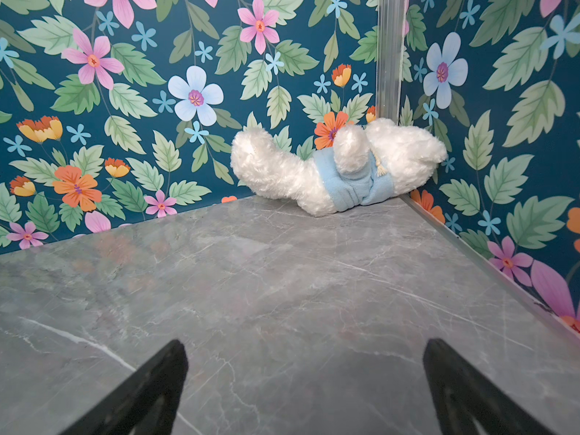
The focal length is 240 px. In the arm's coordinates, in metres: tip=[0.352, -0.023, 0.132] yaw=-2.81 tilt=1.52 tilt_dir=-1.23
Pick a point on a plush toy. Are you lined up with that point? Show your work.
Plush toy: pixel (335, 170)
Spot straight below the gripper: below the picture
Offset right in the picture ≈ 0.043 m
Offset up in the picture ≈ 0.253 m
Picture right, in the arm's axes = (cos(yaw), sin(yaw)) = (cos(-2.81), sin(-2.81)) = (-0.946, -0.326)
Picture up, in the arm's axes = (-sin(yaw), cos(yaw)) = (0.326, -0.946)
Move = offset right × picture right + offset up × picture up = 0.043 × (-0.946, -0.326) + 0.253 × (0.326, -0.946) = (0.042, -0.253) m
Goal = tip + move = (0.352, -0.023) + (0.042, -0.253) = (0.394, -0.276) m
Distance to move = √(0.042² + (-0.253)²) = 0.256 m
Lined up (within 0.02 m)? 0.256 ≥ 0.02, so no
